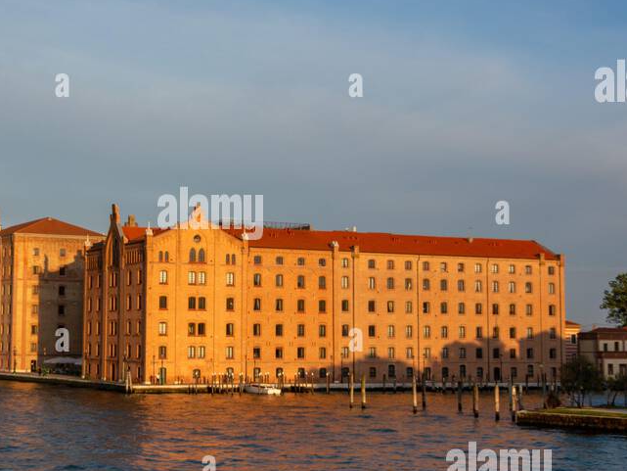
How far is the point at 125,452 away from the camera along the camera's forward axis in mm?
53322

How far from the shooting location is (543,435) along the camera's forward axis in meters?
71.9

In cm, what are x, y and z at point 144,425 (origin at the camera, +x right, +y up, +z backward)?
(-1225, -1375, -6972)

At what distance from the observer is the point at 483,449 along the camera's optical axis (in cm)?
5960

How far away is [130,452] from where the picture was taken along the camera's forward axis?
53.3m

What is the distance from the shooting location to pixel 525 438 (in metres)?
69.4

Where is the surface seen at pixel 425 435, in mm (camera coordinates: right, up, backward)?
(7507, -13620, -67547)

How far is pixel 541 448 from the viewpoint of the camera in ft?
203

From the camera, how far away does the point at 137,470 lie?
153 ft

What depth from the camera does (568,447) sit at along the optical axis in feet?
208

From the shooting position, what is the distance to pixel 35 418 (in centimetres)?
7411

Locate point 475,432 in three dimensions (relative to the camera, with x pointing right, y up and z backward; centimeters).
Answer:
(1161, -1423, -7199)

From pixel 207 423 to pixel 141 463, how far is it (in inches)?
925

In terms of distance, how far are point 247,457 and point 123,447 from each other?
28.5 feet
